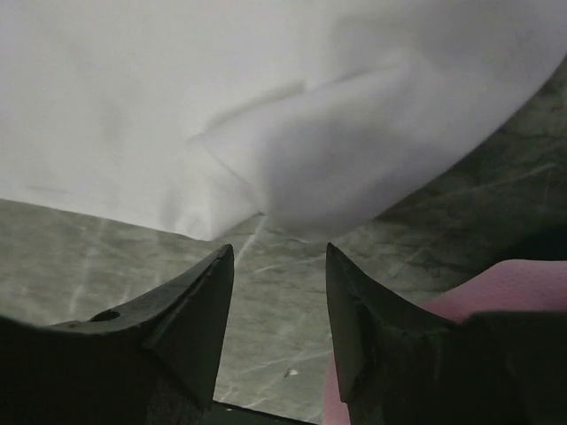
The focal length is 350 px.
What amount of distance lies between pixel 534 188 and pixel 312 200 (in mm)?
95

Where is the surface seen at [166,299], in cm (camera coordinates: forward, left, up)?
(8.7, 3.1, -2.2)

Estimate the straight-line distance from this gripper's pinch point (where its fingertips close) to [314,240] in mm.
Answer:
36

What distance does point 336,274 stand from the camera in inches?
4.35

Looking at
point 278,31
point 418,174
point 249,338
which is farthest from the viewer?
point 249,338

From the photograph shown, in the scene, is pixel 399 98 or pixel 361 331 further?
pixel 399 98

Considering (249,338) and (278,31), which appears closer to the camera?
(278,31)

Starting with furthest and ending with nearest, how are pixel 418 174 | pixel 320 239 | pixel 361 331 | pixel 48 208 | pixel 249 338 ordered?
pixel 249 338 > pixel 48 208 > pixel 320 239 > pixel 418 174 > pixel 361 331

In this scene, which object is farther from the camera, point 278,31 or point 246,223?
point 246,223

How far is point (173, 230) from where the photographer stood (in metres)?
0.192

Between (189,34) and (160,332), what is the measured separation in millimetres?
114

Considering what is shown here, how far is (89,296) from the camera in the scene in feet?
0.799

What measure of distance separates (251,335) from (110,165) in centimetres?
14.0

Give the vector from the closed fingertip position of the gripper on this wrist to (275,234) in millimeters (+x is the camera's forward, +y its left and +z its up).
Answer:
(34, 3, 6)

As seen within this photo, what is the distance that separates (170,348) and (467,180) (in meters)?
0.133

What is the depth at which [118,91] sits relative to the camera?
15.1cm

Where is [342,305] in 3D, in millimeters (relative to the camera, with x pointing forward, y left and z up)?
(96, -14, -26)

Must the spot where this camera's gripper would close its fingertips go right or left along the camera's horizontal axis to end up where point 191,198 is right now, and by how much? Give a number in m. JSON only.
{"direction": "left", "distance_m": 0.045}

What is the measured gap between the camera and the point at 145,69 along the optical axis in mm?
144

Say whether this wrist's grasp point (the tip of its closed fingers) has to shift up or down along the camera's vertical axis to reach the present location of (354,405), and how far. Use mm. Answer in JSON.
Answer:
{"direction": "down", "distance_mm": 27}

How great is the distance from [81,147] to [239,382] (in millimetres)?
210

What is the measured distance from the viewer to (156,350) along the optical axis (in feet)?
0.215

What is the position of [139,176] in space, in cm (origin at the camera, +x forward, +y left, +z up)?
(17.5, 7.6, 1.7)

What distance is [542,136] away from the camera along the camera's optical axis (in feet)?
0.438

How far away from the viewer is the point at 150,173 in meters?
0.173

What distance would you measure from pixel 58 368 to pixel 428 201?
0.487ft

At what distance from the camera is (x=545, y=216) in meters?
0.152
